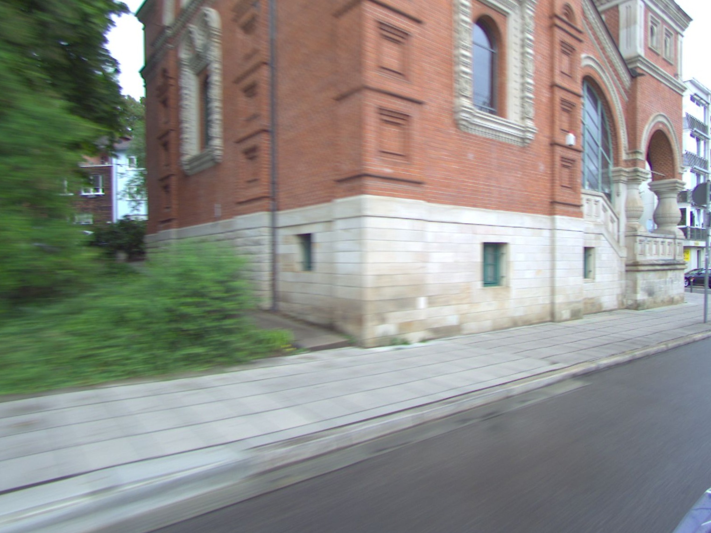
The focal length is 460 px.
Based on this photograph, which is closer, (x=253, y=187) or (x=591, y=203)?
(x=253, y=187)

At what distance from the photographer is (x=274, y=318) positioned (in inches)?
381

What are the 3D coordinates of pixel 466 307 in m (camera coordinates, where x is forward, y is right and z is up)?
(9.74, 2.32, -0.82)

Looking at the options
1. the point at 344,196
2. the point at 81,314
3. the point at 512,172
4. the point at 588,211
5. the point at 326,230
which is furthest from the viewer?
the point at 588,211

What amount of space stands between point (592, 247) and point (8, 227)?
14.1 m

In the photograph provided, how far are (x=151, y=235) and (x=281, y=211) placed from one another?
10.3m

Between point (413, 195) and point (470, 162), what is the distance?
6.78ft

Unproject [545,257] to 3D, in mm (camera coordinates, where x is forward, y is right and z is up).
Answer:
(11692, 4755, 224)

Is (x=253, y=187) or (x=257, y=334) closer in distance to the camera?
(x=257, y=334)

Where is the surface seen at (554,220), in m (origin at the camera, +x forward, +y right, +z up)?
(11.85, 5.06, 1.14)

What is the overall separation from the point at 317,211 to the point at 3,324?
5.28m

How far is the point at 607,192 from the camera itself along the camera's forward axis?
14.4m

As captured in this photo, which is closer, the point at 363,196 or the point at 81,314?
the point at 81,314

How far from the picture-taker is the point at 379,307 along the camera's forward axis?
7998 mm

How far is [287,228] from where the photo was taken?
1007 centimetres

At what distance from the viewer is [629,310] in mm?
14449

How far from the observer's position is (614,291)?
47.9 ft

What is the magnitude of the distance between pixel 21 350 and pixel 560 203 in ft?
37.9

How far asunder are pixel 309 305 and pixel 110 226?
13976mm

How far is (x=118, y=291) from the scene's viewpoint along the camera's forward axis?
6.38 metres

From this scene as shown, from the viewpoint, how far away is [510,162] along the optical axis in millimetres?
10730

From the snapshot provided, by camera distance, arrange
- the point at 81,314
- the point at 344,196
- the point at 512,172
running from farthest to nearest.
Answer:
1. the point at 512,172
2. the point at 344,196
3. the point at 81,314

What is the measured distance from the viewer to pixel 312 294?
9325 millimetres
